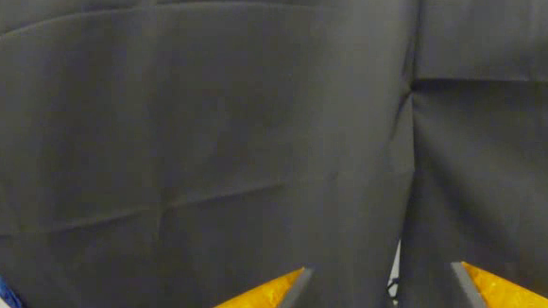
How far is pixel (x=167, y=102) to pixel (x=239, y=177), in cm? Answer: about 21.5 cm
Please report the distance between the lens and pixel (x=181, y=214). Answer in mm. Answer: about 593 mm
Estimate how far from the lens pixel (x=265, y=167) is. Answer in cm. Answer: about 60.1 cm
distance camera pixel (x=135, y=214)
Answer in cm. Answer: about 57.1 cm
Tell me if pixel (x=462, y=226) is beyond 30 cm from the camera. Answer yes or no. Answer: yes
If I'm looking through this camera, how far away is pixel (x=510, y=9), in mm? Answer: about 345 mm
